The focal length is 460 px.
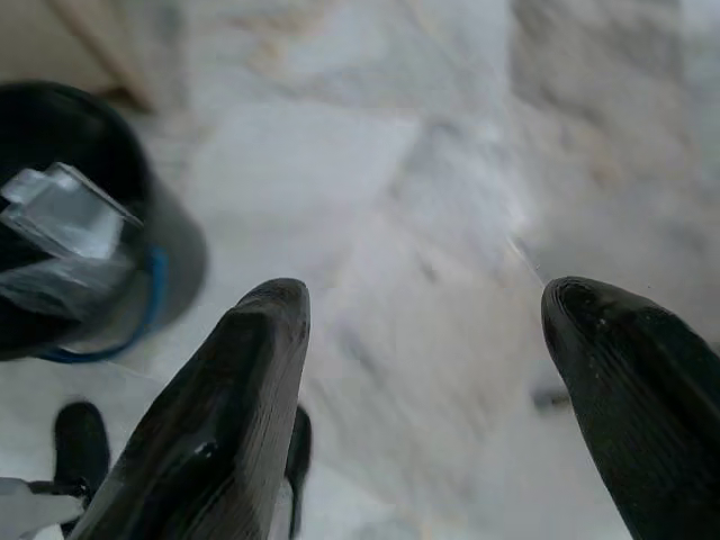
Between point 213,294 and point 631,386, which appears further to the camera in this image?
point 213,294

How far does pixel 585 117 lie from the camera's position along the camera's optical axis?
0.83m

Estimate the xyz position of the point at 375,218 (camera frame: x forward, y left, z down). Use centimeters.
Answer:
(75.8, -3.4, -7.2)

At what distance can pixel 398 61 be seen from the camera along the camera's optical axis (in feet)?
2.70

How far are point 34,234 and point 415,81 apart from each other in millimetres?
632

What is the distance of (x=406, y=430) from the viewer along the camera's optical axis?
2.287 feet

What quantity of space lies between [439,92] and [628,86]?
1.178 ft

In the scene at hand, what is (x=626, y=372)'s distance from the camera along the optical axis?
0.07 m

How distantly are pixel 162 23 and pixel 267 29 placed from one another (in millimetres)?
190

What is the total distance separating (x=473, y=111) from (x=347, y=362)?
48.6cm

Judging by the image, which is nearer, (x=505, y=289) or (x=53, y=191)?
(x=53, y=191)

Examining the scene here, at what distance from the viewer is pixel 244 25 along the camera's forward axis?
2.755 ft

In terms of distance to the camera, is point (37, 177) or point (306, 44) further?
point (306, 44)

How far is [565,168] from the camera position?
81.6cm

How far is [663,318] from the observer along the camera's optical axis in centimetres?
7.0

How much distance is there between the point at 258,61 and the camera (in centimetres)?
83.3

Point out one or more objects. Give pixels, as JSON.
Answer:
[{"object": "bin", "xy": [170, 271]}]

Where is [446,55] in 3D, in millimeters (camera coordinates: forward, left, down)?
(826, -165, -373)
